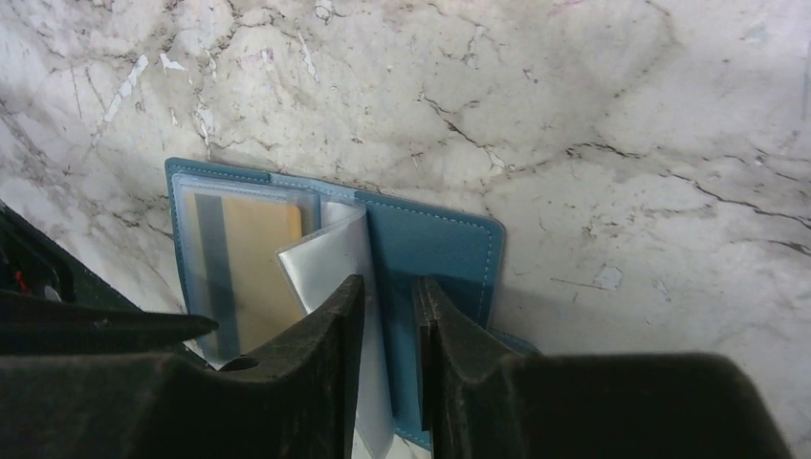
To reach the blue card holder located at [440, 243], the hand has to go right.
